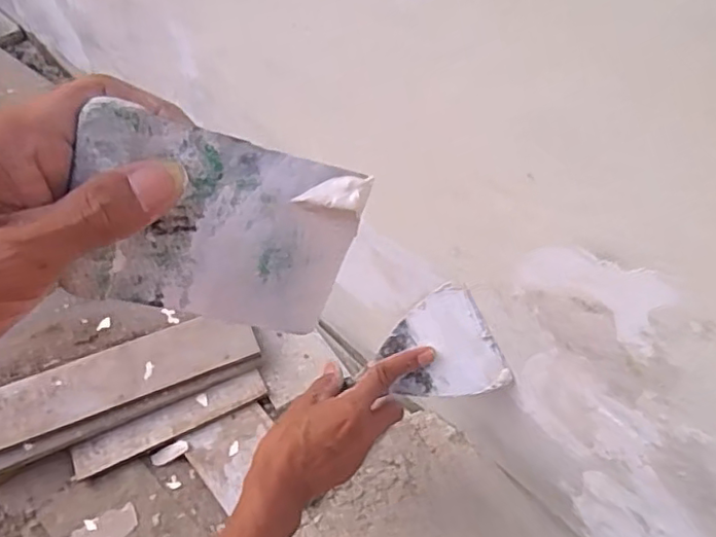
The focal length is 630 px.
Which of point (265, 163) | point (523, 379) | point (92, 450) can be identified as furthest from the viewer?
point (92, 450)

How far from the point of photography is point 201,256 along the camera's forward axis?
0.821 feet

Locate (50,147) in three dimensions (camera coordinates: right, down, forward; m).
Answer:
(-0.104, -0.041, 0.212)

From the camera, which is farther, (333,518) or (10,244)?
(333,518)

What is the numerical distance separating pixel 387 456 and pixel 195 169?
0.460 meters

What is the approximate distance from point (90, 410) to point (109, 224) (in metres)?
0.466

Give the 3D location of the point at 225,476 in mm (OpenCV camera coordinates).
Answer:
(-127, 200, 601)

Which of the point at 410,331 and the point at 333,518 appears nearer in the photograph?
the point at 410,331

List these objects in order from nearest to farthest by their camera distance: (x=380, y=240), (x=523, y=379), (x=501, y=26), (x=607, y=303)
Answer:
(x=501, y=26)
(x=607, y=303)
(x=523, y=379)
(x=380, y=240)

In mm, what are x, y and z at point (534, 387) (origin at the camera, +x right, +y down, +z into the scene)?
(140, 94, 497)

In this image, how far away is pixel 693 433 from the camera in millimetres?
405

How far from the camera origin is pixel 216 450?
24.26 inches

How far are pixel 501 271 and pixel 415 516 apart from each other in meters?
0.267

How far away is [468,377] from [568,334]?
0.105m

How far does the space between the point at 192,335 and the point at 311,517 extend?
0.224m

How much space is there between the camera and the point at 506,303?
0.472m

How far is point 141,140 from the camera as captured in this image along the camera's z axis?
22.3 centimetres

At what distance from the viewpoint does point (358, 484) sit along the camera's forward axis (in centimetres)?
60.9

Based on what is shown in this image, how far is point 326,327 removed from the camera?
28.41 inches

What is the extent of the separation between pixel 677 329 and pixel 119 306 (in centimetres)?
55.3

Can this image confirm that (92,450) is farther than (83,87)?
Yes

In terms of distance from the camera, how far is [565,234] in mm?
403

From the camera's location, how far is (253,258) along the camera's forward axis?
25.4 cm
